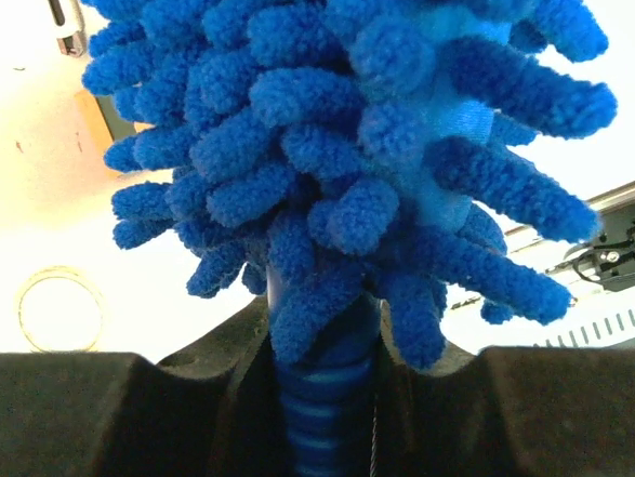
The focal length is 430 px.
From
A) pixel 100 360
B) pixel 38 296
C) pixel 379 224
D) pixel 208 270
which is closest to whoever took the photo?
pixel 100 360

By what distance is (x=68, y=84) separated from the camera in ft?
1.227

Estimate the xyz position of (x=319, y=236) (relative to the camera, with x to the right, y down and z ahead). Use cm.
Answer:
(0.0, 0.0, 6.7)

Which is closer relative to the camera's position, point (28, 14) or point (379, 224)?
point (379, 224)

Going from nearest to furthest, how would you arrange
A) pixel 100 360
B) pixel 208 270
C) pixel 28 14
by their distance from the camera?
pixel 100 360
pixel 208 270
pixel 28 14

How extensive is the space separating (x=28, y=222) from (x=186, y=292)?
160mm

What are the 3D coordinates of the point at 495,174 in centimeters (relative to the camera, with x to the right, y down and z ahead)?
(2.6, -0.9, 6.1)

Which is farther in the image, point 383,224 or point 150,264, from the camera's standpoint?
point 150,264

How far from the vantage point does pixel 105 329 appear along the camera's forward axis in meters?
0.406

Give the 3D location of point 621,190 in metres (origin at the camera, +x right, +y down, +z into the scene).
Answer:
(0.265, -0.042, 0.359)

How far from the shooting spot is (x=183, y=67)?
7.0 centimetres

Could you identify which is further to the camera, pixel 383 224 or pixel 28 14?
pixel 28 14

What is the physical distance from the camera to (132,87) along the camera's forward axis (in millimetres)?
75

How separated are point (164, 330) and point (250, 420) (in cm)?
36.1

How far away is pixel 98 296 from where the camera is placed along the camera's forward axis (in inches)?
15.77

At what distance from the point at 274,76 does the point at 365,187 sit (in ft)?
0.067

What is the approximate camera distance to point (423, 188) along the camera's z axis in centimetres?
6.5

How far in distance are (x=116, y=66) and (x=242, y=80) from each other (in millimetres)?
26

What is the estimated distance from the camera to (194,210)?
0.073 m

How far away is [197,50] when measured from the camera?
0.069 meters

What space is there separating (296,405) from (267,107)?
0.062m

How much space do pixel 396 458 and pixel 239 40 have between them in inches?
2.69

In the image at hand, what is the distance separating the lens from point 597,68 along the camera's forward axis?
0.344 metres
